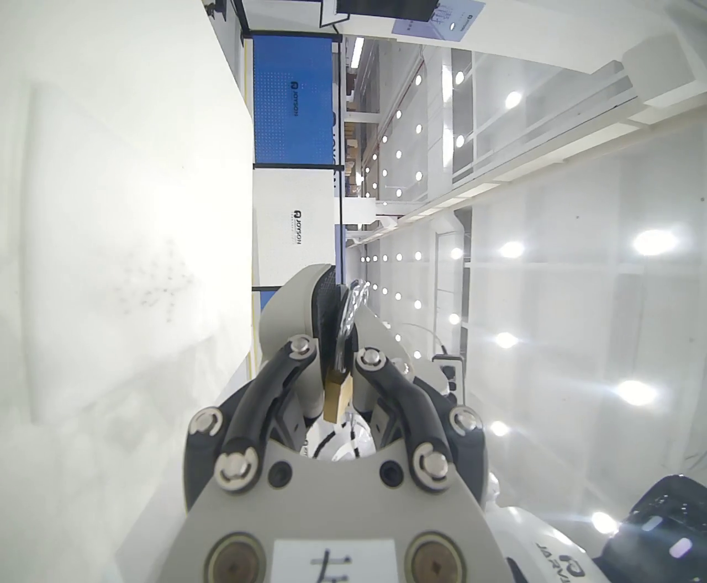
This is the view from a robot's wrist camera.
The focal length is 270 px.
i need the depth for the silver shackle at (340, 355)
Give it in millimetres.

115 mm

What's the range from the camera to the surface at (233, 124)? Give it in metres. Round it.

0.49 m

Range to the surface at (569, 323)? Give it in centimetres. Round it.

386 cm

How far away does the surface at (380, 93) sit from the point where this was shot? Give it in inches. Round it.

235 in

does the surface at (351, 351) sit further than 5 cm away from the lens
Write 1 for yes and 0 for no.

1

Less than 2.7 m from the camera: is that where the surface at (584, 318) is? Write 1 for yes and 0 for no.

0

